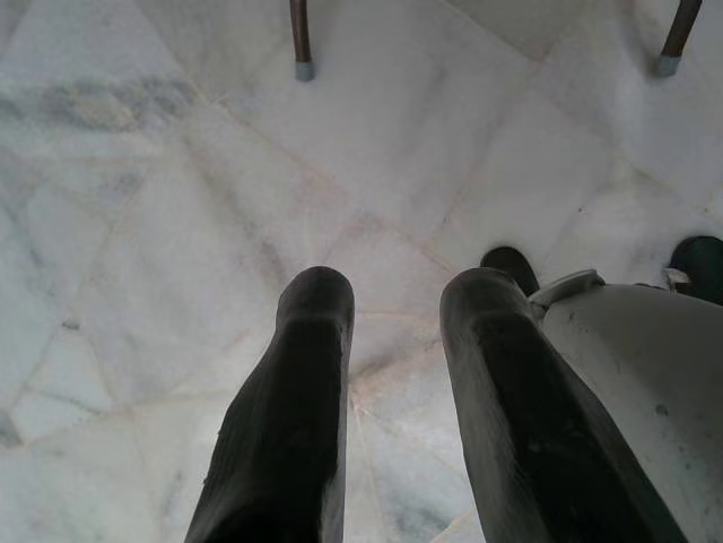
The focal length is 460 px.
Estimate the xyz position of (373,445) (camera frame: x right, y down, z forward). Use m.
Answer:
(0.011, 0.247, 0.650)

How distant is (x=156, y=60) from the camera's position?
0.648 metres

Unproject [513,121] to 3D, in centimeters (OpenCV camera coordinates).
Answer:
(18.8, -19.0, 58.5)

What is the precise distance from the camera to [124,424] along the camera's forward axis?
70.5cm

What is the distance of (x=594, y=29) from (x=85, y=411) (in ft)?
2.953

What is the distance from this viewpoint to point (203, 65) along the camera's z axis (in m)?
0.637

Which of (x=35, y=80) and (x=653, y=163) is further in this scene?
(x=35, y=80)

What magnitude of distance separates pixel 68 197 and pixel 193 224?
8.22 inches

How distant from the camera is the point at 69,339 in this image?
2.328ft

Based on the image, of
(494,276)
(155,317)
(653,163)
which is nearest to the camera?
(494,276)

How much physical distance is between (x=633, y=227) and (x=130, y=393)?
2.448 feet

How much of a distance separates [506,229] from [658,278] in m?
0.197

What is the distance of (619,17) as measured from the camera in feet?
1.837

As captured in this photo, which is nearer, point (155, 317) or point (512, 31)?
point (512, 31)

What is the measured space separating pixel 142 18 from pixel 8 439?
2.265 ft

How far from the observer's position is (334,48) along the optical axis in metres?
0.608

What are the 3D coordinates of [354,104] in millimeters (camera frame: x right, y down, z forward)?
(-16, -220, 610)

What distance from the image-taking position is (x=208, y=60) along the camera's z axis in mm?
635

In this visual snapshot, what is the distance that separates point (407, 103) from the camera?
601mm

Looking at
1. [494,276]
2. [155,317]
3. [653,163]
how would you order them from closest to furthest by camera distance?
[494,276]
[653,163]
[155,317]

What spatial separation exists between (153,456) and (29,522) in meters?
0.258

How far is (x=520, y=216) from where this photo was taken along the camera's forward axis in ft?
1.945

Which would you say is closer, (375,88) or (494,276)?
(494,276)
